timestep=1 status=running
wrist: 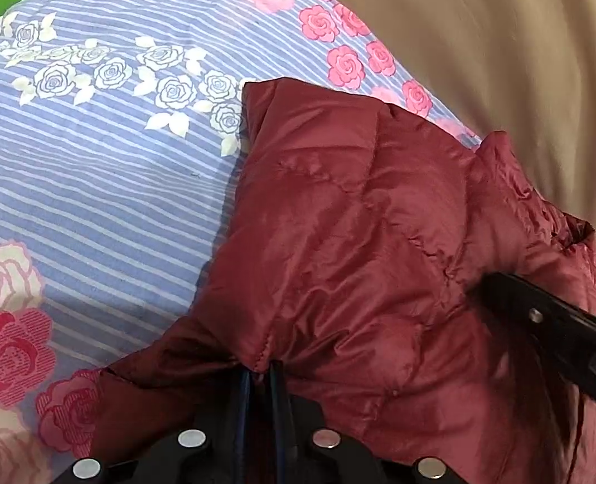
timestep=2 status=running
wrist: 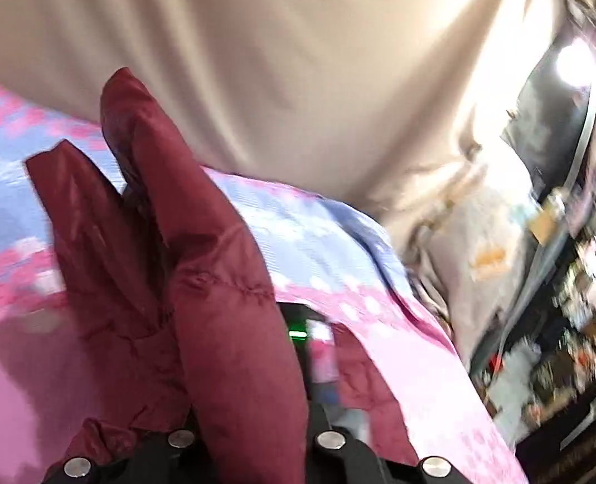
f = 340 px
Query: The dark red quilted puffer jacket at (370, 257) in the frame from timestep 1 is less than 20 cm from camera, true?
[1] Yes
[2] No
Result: 1
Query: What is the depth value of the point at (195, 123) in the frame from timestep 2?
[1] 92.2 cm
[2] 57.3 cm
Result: 2
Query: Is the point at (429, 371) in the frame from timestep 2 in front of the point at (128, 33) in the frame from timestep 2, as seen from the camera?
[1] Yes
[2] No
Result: 2
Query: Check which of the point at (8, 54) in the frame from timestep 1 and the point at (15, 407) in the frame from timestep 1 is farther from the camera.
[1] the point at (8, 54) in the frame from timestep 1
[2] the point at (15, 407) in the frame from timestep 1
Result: 1
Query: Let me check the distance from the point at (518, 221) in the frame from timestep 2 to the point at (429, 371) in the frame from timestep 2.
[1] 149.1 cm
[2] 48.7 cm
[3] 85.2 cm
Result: 2
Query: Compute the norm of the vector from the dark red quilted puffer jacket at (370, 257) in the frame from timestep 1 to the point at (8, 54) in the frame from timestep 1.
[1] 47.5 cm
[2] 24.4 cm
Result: 2
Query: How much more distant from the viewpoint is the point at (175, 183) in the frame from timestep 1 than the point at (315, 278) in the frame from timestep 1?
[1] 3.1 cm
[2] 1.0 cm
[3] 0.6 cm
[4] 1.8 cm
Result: 1
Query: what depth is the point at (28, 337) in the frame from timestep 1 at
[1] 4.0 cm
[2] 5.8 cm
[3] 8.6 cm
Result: 3
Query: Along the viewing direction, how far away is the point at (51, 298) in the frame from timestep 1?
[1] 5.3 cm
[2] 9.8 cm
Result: 2
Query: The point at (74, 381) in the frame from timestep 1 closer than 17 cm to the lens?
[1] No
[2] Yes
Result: 2
